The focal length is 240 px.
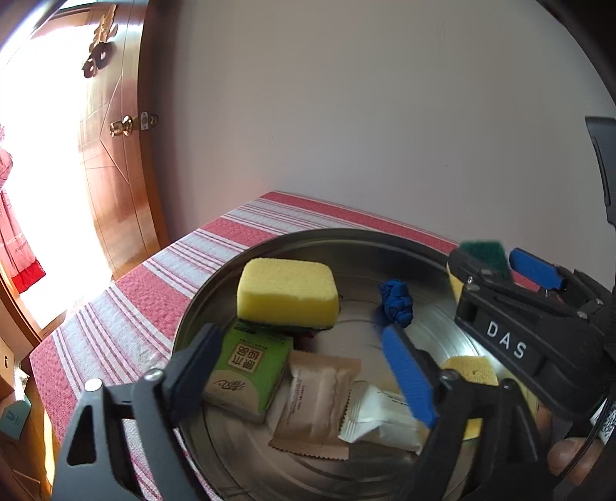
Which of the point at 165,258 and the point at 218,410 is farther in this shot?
the point at 165,258

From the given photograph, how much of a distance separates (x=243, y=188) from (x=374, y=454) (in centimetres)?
59.4

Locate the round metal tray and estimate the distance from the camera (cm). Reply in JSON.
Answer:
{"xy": [216, 293], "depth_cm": 16.2}

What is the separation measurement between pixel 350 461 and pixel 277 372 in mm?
81

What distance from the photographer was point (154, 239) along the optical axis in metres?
0.673

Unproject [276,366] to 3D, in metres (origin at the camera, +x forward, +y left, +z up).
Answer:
(0.145, 0.016, -0.068)

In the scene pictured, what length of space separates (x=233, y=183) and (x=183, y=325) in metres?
0.530

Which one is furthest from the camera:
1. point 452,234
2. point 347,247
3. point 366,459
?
point 452,234

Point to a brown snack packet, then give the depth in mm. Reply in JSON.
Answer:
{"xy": [320, 405], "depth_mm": 126}

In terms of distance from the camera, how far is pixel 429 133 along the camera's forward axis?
32.3 centimetres

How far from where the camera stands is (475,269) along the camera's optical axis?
0.119 m

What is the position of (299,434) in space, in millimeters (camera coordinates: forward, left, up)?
(115, 1, -103)

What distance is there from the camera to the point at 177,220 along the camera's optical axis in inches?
30.83

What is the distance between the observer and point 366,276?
0.803ft

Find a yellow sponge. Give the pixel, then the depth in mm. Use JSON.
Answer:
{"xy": [287, 295], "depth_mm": 149}

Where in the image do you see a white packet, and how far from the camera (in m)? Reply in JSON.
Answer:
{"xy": [381, 420], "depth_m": 0.114}

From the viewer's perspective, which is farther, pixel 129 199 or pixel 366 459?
pixel 129 199

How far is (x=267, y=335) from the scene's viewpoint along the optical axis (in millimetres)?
162

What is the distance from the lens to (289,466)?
107mm

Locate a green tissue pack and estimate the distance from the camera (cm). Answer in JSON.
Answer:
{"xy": [250, 374], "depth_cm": 13.6}

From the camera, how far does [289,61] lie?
0.352 meters

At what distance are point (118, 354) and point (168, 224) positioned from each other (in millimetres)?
789
